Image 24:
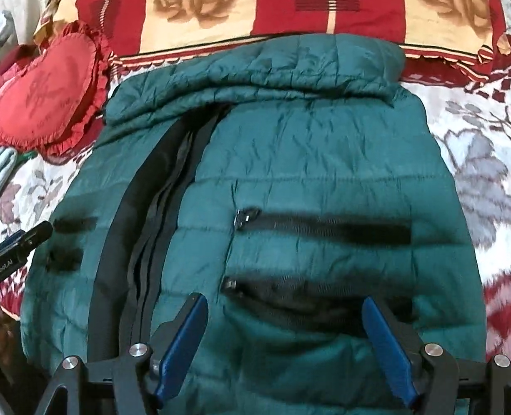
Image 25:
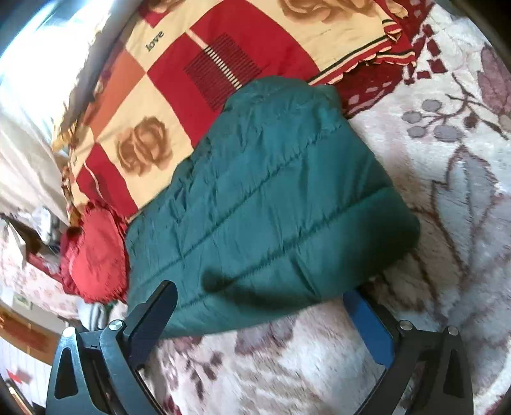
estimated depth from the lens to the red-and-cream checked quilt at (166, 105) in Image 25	33.6 centimetres
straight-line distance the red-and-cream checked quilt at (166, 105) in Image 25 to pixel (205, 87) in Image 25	10.3 centimetres
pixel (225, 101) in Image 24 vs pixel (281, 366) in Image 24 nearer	pixel (281, 366) in Image 24
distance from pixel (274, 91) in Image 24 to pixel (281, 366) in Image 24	25.0 centimetres
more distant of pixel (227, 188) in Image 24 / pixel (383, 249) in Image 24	pixel (227, 188) in Image 24
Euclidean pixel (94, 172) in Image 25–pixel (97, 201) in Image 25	13.0 centimetres
